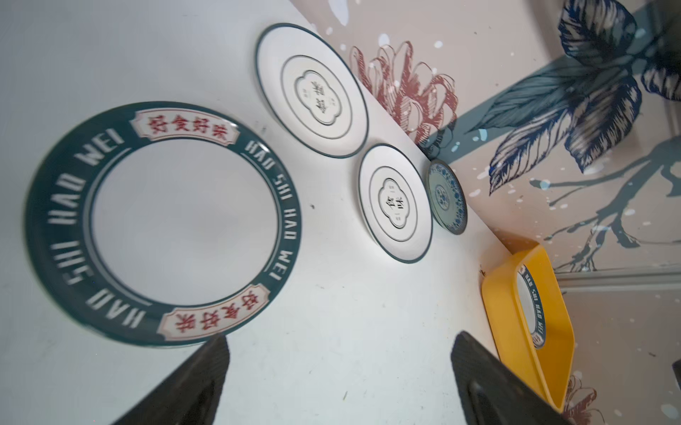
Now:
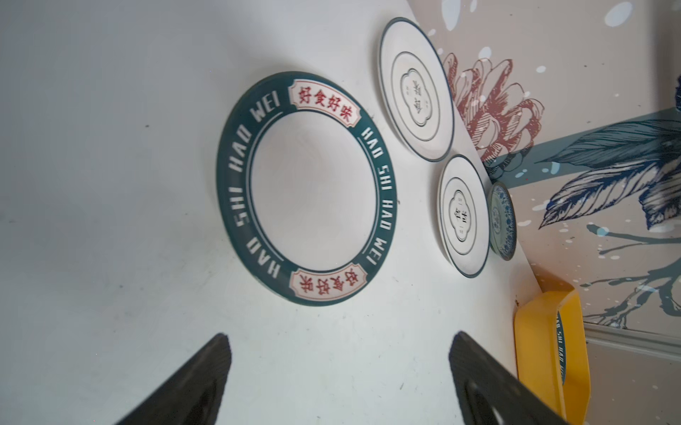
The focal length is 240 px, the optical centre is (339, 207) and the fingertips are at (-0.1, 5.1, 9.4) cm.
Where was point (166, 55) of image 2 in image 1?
out of view
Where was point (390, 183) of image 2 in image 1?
[290, 191]
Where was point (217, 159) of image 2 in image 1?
[26, 217]
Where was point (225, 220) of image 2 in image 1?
[46, 282]
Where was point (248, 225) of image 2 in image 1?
[91, 279]
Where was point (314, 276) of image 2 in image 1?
[198, 310]
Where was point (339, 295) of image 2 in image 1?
[232, 324]
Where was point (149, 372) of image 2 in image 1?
out of view
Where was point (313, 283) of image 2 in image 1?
[195, 320]
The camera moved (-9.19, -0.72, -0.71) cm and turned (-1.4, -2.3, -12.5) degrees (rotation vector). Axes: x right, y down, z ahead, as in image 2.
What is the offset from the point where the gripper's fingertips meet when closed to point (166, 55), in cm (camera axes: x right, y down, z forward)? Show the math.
In image 1: out of view, so can't triangulate
Estimated depth ≈ 15.1 cm
Right of the camera ≈ -10.9 cm
Down from the camera ≈ -9.0 cm
Offset = (right, down, depth) - fingertips = (-10.9, -9.0, 15.1) - (-0.1, 5.1, 9.4) = (-10.8, -14.1, 5.7) cm
Between the fingers? no
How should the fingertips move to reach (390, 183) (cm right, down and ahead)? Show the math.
In image 1: (290, 191)
Lens distortion: small
Without the rotation = (290, 191) rotated by (1.4, 2.3, 12.5) degrees = (305, 176)
Parallax in x = 305 - 390 = -85 px
Pixels from centre = 305 - 339 = -34 px
Depth = (focal length * move right - pixels from centre * move ahead) / parallax = (240 * (-9.19) - (-34) * (-0.71)) / (-85) = (-2205.6 - 24.14) / (-85) = -2229.74 / (-85) = 26.2 cm
Right of the camera ≈ 5.6 cm
Down from the camera ≈ -2.4 cm
Offset = (right, down, depth) - fingertips = (5.6, -2.4, 26.2) - (-0.1, 5.1, 9.4) = (5.7, -7.5, 16.8) cm
Between the fingers? no
